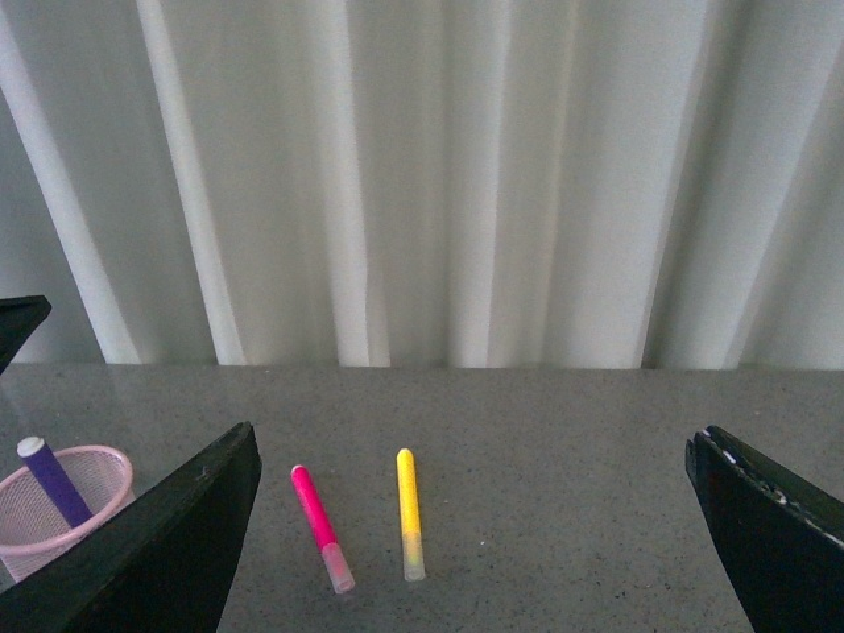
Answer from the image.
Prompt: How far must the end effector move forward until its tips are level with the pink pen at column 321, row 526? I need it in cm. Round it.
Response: About 21cm.

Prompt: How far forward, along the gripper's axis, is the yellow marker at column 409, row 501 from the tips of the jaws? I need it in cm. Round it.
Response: Roughly 23cm ahead of the tips.

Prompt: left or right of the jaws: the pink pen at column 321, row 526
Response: Pretty sure it's left.

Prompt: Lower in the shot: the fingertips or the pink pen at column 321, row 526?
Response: In the shot, the pink pen at column 321, row 526 appears lower than the fingertips.

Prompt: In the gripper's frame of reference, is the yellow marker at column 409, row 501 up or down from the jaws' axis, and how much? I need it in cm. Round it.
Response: Move 28cm down.

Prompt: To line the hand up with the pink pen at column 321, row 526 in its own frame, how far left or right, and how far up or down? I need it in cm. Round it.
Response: The gripper should go 9cm left and 28cm down.

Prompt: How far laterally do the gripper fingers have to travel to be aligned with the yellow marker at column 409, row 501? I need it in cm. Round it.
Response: 2cm left.

